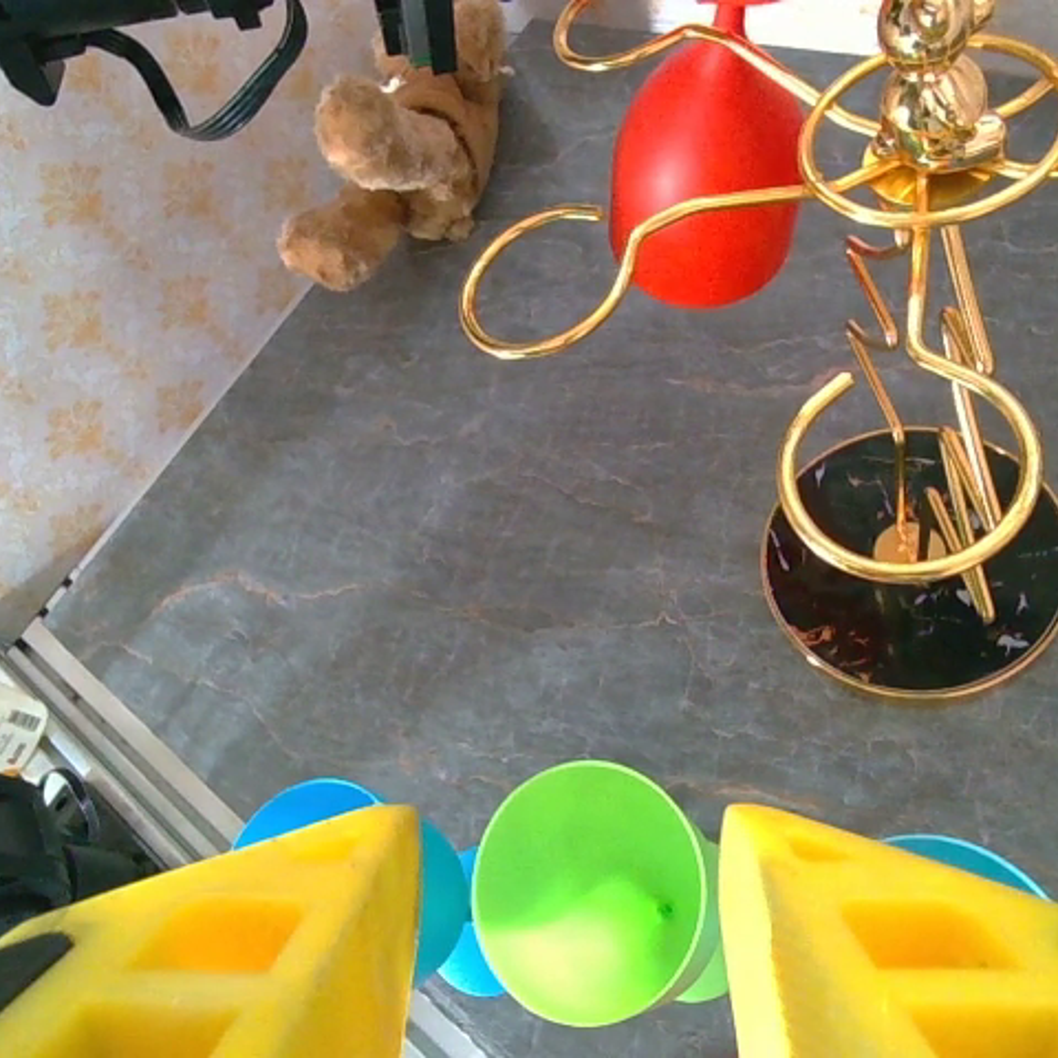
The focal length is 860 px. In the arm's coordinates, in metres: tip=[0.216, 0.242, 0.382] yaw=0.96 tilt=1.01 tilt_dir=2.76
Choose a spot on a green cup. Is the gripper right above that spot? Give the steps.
Green cup: pixel (596, 876)
Where the gripper would land: (844, 969)
Offset right in the picture ≈ -0.090 m
Offset up in the picture ≈ 0.035 m
Picture right, in the arm's axes = (cos(yaw), sin(yaw)) = (cos(0.96), sin(0.96)) = (0.574, 0.819)
Picture up, in the arm's axes = (-sin(yaw), cos(yaw)) = (-0.819, 0.574)
Move = offset right × picture right + offset up × picture up = -0.090 × (0.574, 0.819) + 0.035 × (-0.819, 0.574) = (-0.080, -0.054) m
Target = tip + move = (0.216, 0.242) + (-0.080, -0.054) = (0.136, 0.188) m
Length of the move = √((-0.080)² + (-0.054)²) = 0.097 m
Lined up (within 0.02 m)? 0.097 ≥ 0.02, so no
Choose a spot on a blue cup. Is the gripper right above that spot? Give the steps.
Blue cup: pixel (322, 799)
Where the gripper would land: (844, 969)
Offset right in the picture ≈ -0.184 m
Offset up in the picture ≈ 0.060 m
Picture right, in the arm's axes = (cos(yaw), sin(yaw)) = (cos(0.96), sin(0.96)) = (0.574, 0.819)
Picture up, in the arm's axes = (-sin(yaw), cos(yaw)) = (-0.819, 0.574)
Move = offset right × picture right + offset up × picture up = -0.184 × (0.574, 0.819) + 0.060 × (-0.819, 0.574) = (-0.155, -0.116) m
Target = tip + move = (0.216, 0.242) + (-0.155, -0.116) = (0.061, 0.126) m
Length of the move = √((-0.155)² + (-0.116)²) = 0.194 m
Lined up (within 0.02 m)? 0.194 ≥ 0.02, so no
